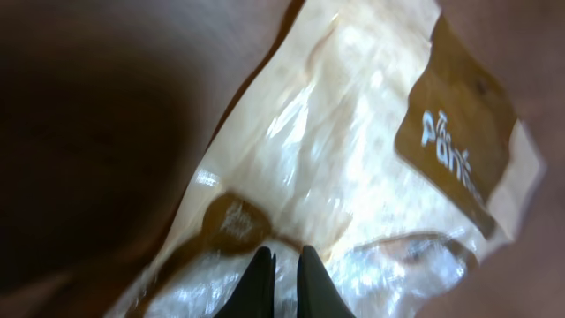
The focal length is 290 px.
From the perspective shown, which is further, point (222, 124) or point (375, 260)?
point (375, 260)

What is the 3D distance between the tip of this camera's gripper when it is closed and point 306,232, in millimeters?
13

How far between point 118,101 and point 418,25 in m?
0.104

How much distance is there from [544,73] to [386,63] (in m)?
0.114

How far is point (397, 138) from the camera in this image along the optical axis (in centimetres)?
10.5

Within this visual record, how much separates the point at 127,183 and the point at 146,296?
37 mm

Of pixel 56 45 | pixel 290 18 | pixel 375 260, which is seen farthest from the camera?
pixel 375 260

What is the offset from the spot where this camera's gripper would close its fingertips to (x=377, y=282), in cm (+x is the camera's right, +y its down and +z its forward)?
(3.8, 1.4, 1.7)

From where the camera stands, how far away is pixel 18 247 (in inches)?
3.00

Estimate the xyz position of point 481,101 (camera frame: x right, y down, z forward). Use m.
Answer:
(0.092, -0.027, 0.131)

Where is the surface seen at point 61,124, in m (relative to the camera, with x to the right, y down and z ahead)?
(-0.057, -0.009, 0.072)

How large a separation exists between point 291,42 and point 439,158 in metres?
0.076

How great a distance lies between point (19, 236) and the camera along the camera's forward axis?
76 mm

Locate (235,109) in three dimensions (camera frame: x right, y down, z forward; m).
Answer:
(-0.014, -0.015, 0.086)

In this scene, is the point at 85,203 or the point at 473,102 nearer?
the point at 85,203

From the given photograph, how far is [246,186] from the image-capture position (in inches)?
3.51

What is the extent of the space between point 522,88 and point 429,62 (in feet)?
0.249

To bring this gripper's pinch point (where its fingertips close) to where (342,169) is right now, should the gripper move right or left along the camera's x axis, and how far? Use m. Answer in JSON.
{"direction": "right", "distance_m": 0.021}

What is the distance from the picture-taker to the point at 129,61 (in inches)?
2.94

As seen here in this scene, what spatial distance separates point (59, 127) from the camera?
73mm

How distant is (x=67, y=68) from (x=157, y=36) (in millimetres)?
23

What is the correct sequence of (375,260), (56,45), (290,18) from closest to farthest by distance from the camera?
(56,45)
(290,18)
(375,260)

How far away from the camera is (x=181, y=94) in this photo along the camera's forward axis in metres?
0.082

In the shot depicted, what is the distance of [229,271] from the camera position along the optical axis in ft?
0.308

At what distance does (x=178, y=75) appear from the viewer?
3.16 inches

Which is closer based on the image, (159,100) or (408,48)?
(159,100)

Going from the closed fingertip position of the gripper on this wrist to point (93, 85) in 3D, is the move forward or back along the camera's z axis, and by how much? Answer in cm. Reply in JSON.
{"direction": "back", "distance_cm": 2.2}
